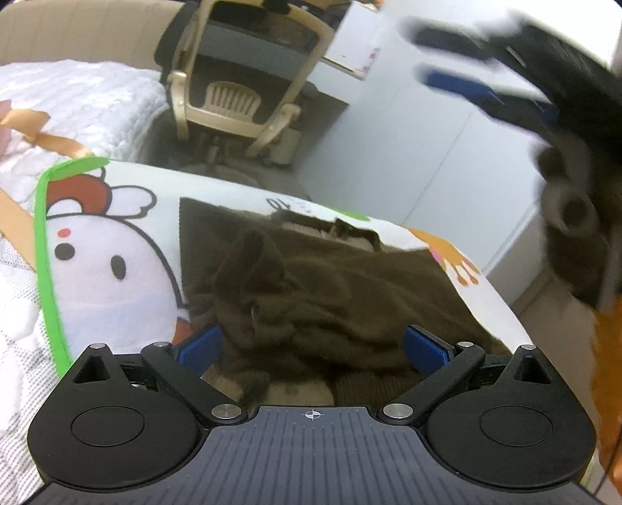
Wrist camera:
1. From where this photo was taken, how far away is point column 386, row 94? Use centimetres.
Around 118.6 centimetres.
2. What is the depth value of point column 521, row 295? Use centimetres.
About 105.1 centimetres.
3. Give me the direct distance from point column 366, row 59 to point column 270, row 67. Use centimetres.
That's roughly 77.0 centimetres.
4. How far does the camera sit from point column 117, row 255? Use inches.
It's about 7.1 inches away.
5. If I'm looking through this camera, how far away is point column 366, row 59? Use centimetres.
131.1 centimetres from the camera.
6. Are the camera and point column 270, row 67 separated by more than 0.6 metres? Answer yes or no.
Yes.
